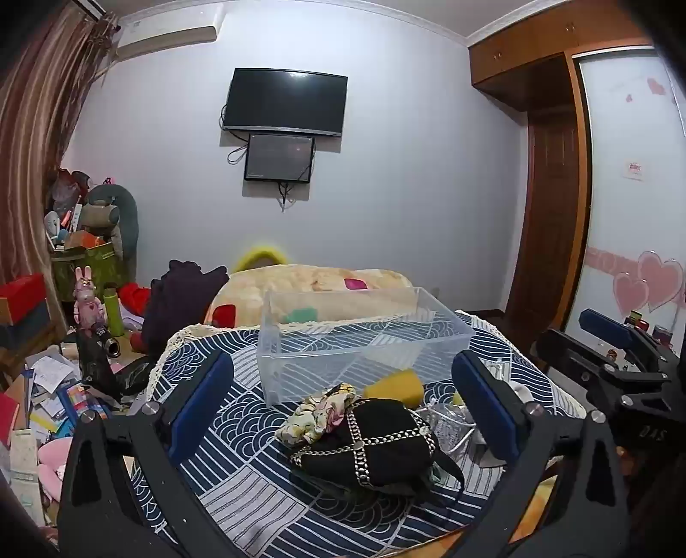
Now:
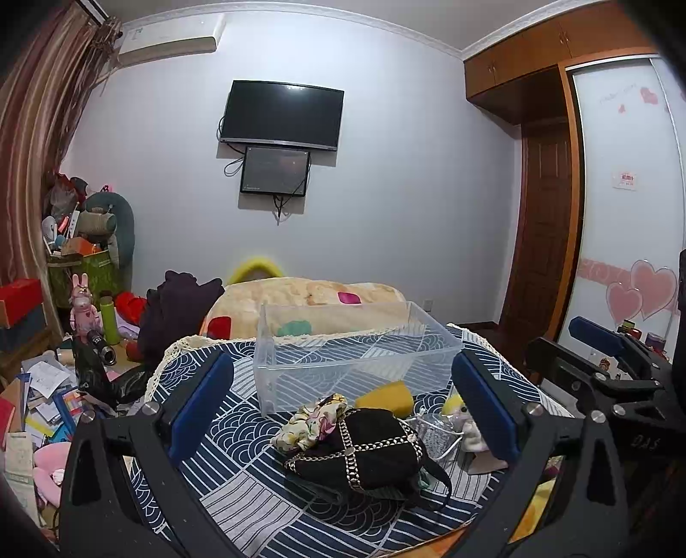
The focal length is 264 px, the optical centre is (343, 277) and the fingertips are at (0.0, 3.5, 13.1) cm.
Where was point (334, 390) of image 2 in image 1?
[341, 379]
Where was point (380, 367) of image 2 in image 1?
[388, 354]
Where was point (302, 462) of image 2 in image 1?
[309, 457]
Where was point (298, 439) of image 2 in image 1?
[304, 431]
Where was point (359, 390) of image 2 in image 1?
[367, 379]
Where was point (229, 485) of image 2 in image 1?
[232, 480]
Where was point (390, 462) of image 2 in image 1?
[401, 456]
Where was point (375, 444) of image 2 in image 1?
[385, 437]
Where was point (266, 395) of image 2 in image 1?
[271, 384]
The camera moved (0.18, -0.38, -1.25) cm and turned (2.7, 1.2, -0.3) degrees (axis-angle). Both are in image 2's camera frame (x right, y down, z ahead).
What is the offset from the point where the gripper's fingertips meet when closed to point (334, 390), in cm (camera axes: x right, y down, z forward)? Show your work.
In image 1: (341, 379)
Lens distortion: small
With the camera's turn undone = (341, 379) rotated by (-2.7, -1.2, 0.3) degrees = (335, 394)
Shift in y = 394 - 390 = 4 px, too small to triangulate
Estimated depth ~ 28.1 cm
Right of the camera ~ -1.0 cm
Down from the camera ~ 12.8 cm
From the fingertips = (right, down, depth) - fingertips = (-1.0, 12.8, 28.1) - (0.0, 3.5, 13.1) = (-1.0, 9.3, 15.0) cm
Between the fingers? no
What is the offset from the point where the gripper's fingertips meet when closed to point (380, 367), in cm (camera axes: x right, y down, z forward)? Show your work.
In image 1: (388, 354)
Lens distortion: small
With the camera's turn undone = (388, 354) rotated by (-2.7, -1.2, 0.3) degrees = (383, 368)
Shift in x = 383 - 380 = 3 px, too small to triangulate
Estimated depth ~ 28.3 cm
Right of the camera ~ 4.2 cm
Down from the camera ~ 10.0 cm
From the fingertips = (right, down, depth) - fingertips = (4.2, 10.0, 28.3) - (0.0, 3.5, 13.1) = (4.2, 6.5, 15.2) cm
Between the fingers? no
